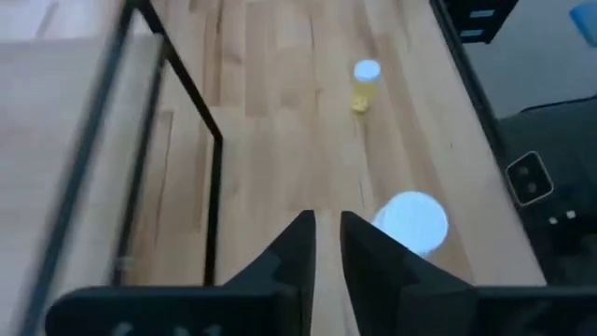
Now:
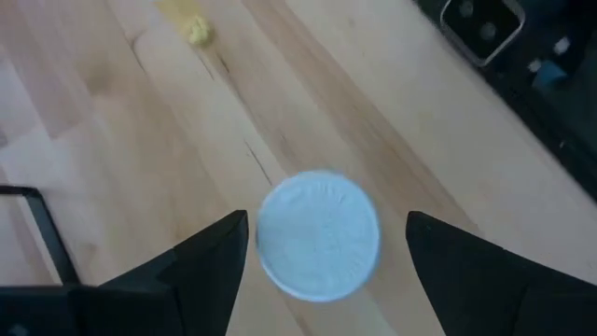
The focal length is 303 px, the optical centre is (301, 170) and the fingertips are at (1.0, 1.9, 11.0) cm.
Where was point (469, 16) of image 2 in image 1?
[524, 174]
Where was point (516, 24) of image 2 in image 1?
[548, 189]
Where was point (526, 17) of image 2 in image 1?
[554, 187]
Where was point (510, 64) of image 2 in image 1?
[538, 213]
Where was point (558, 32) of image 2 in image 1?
[570, 206]
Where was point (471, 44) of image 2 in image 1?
[517, 192]
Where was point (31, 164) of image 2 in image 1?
[226, 123]
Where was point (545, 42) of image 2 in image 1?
[561, 208]
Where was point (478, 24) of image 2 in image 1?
[527, 181]
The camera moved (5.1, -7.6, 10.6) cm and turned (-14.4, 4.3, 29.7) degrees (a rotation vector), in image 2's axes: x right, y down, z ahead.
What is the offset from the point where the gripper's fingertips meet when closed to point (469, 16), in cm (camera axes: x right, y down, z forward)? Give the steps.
Match in image 1: (524, 174)
Lens distortion: small, but the parallax is too slight for a reliable depth
Depth ≈ 16.8 cm
Right of the camera ≈ 9.5 cm
Down from the camera ≈ -8.7 cm
Offset = (right, down, depth) - fingertips = (9.5, -8.7, 16.8) - (1.0, 1.9, 11.0) = (8.5, -10.6, 5.8) cm
Would closing now pinch that exact spot? no
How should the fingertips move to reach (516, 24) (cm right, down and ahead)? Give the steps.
Match in image 1: (548, 189)
Lens distortion: small, but the parallax is too slight for a reliable depth
Depth ≈ 14.9 cm
Right of the camera ≈ 10.7 cm
Down from the camera ≈ -7.3 cm
Offset = (right, down, depth) - fingertips = (10.7, -7.3, 14.9) - (1.0, 1.9, 11.0) = (9.7, -9.2, 3.9) cm
Would closing now pinch that exact spot? no
